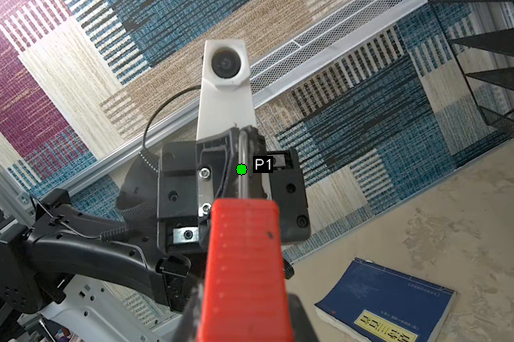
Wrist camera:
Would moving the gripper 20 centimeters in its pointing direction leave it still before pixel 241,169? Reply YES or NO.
NO
